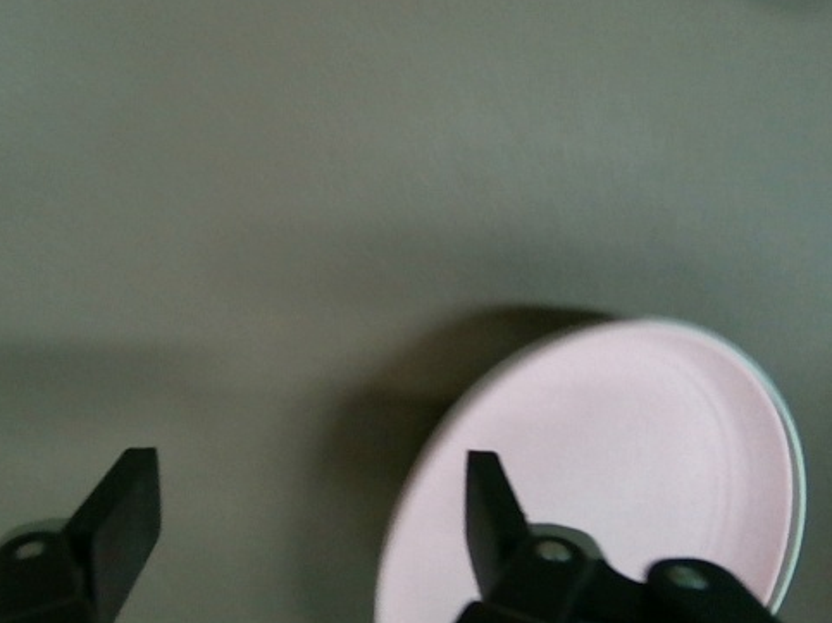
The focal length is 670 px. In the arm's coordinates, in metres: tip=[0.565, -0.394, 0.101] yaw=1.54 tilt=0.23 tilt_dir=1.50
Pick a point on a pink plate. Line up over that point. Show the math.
Pink plate: at (624, 465)
Going straight down, the gripper lands at: (268, 387)
Gap right in the image: about 0.147 m
Gap up in the image: about -0.043 m
Image right, in the arm's axes = (cos(yaw), sin(yaw)) = (cos(1.54), sin(1.54)) = (0.031, 1.000)
Image up, in the arm's axes = (-sin(yaw), cos(yaw)) = (-1.000, 0.031)
Move = gap right * image right + gap up * image up = 0.147 * (0.031, 1.000) + (-0.043) * (-1.000, 0.031) = (0.048, 0.146) m
New position = tip + move = (0.565, -0.394) + (0.048, 0.146) = (0.613, -0.248) m
Distance to move = sqrt(0.048^2 + 0.146^2) = 0.154 m
Lined up before the move (within 0.02 m)? 0.154 >= 0.02, so no
